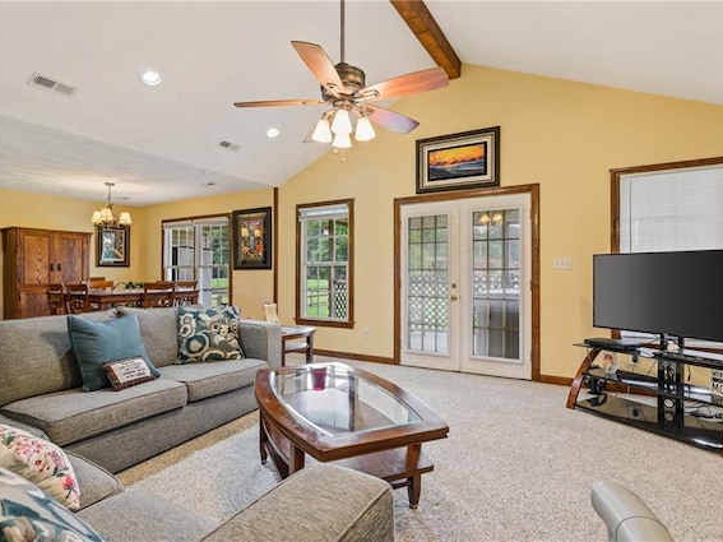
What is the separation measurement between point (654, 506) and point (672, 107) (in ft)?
11.1

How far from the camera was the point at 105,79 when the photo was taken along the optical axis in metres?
3.34

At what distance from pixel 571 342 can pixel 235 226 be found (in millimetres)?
5090

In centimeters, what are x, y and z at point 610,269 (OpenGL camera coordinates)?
(206, 1, -344)

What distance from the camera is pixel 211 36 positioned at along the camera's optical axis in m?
3.30

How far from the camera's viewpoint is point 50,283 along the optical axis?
6099 millimetres

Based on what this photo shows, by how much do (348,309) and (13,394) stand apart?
3.82 meters

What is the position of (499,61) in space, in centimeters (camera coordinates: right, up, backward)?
(145, 221, -434)

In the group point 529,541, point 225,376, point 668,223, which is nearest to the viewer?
point 529,541

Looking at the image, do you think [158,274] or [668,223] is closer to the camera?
[668,223]

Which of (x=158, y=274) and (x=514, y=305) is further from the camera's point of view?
(x=158, y=274)

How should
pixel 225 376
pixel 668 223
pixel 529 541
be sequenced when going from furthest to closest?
pixel 668 223 → pixel 225 376 → pixel 529 541

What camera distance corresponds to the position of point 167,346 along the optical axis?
3105 mm

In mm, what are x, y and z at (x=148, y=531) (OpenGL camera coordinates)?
(-620, -757, -1160)

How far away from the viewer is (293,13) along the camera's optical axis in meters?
3.35

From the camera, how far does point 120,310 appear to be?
2903 millimetres

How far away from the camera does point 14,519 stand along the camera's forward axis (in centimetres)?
58

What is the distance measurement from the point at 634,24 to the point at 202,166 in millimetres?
4431

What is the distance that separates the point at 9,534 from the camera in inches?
22.0

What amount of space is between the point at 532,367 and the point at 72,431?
406 centimetres

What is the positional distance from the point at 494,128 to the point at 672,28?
1.95m

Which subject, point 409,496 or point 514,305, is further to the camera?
point 514,305

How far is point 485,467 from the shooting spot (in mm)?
2476
